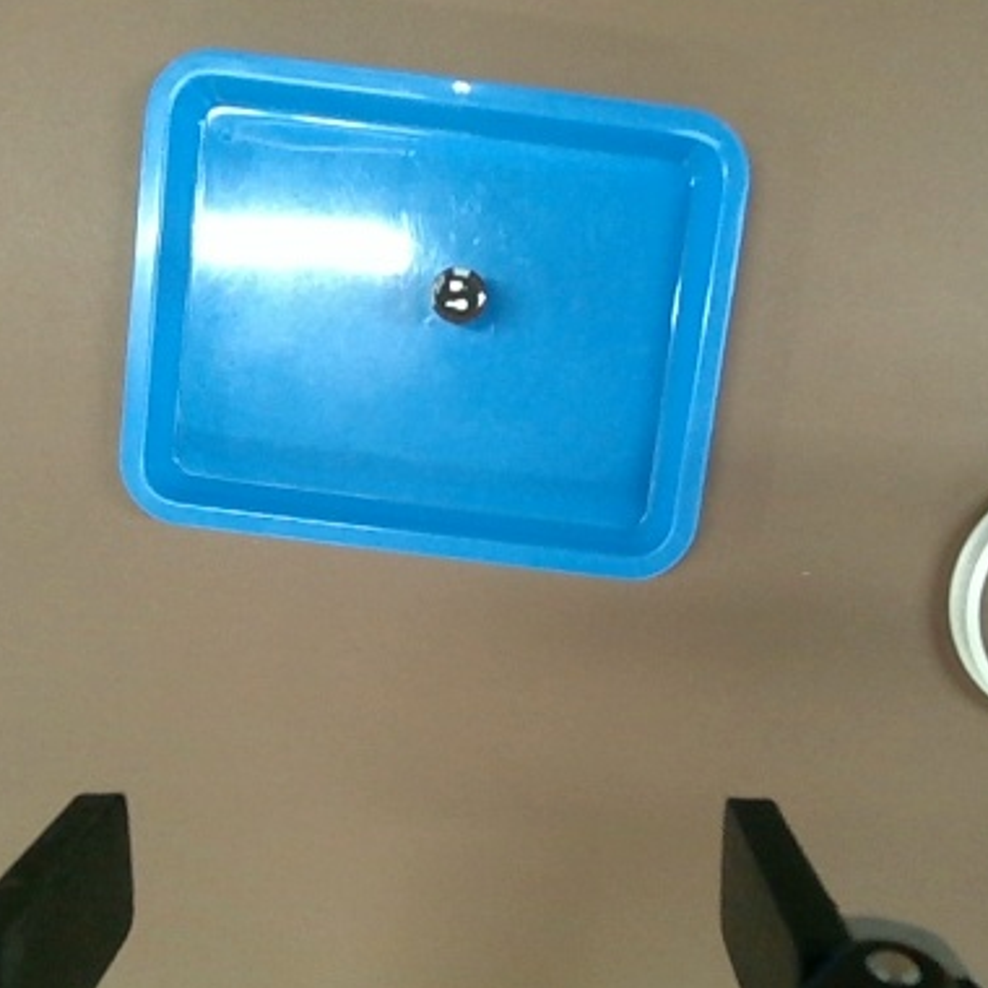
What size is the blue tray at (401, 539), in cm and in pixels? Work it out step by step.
True span ≈ 33.6 cm
Edges: (132, 279), (726, 352)
Apparent span = √((726 − 132)² + (352 − 279)²) = 598 px
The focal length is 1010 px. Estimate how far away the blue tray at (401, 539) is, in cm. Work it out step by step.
Distance from the camera = focal length × true span / apparent span = 1010 × 33.6 / 598 = 56.7 cm
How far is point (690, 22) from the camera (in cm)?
56.9
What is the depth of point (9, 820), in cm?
63.4
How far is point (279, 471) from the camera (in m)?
0.60
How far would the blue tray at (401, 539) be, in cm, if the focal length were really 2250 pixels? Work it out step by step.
Distance from the camera = focal length × true span / apparent span = 2250 × 33.6 / 598 = 126.4 cm
